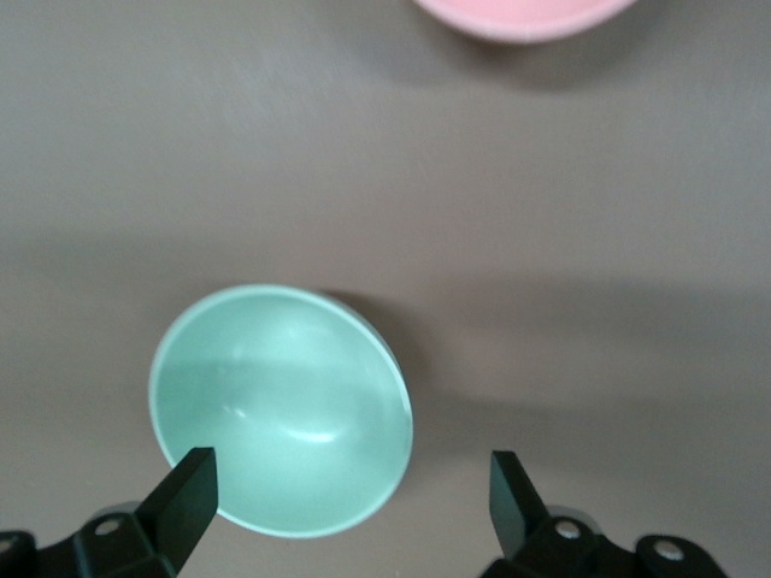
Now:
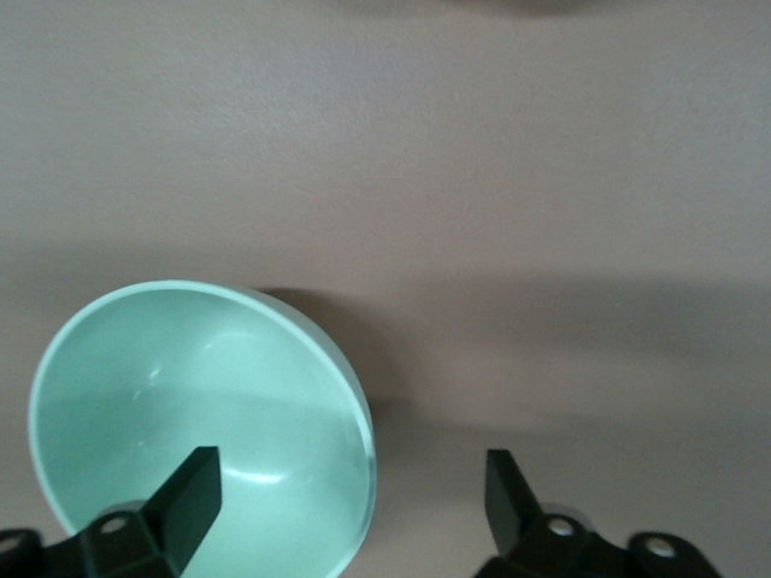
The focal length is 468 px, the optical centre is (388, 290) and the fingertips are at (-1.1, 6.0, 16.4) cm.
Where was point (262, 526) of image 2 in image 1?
[315, 475]
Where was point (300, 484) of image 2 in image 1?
[347, 443]
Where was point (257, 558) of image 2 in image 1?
[311, 499]
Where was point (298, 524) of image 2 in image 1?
[345, 473]
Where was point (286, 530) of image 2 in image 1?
[335, 478]
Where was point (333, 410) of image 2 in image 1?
[379, 384]
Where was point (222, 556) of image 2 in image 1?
[283, 498]
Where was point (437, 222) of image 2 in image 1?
[460, 239]
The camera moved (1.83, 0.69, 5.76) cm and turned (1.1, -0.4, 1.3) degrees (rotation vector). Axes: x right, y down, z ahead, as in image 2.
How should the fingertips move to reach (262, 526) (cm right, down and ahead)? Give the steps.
Same point in image 1: (315, 475)
Lens distortion: small
Without the rotation = (315, 475) rotated by (-1.1, 0.4, -1.3) degrees = (322, 487)
Shift in x = 322 − 262 = 60 px
Pixels from centre = 322 − 388 = -66 px
Depth = (focal length × move right − pixels from centre × move ahead) ÷ shift = (468 × 1.83 − (-66) × 5.76) ÷ 60 = (856.44 − (-380.16)) ÷ 60 = 1236.6 ÷ 60 = 20.6 cm
Right of the camera ≈ -5.7 cm
Down from the camera ≈ 10.5 cm
From the fingertips = (right, down, depth) − fingertips = (-5.7, 10.5, 20.6) − (-1.1, 6.0, 16.4) = (-4.6, 4.5, 4.2) cm
Between the fingers? no
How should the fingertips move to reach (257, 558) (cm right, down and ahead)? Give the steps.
Same point in image 1: (311, 499)
Lens distortion: small
Without the rotation = (311, 499) rotated by (-1.1, 0.4, -1.3) degrees = (319, 511)
Shift in x = 319 − 257 = 62 px
Pixels from centre = 319 − 388 = -69 px
Depth = (focal length × move right − pixels from centre × move ahead) ÷ shift = (468 × 1.83 − (-69) × 5.76) ÷ 62 = (856.44 − (-397.44)) ÷ 62 = 1253.88 ÷ 62 = 20.2 cm
Right of the camera = (x − centre x) × depth ÷ focal length = (257 − 388) × 20.2 ÷ 468 = -5.7 cm
Down from the camera = (y − centre y) × depth ÷ focal length = (558 − 290) × 20.2 ÷ 468 = 11.6 cm
From the fingertips = (right, down, depth) − fingertips = (-5.7, 11.6, 20.2) − (-1.1, 6.0, 16.4) = (-4.6, 5.6, 3.8) cm
Between the fingers? no
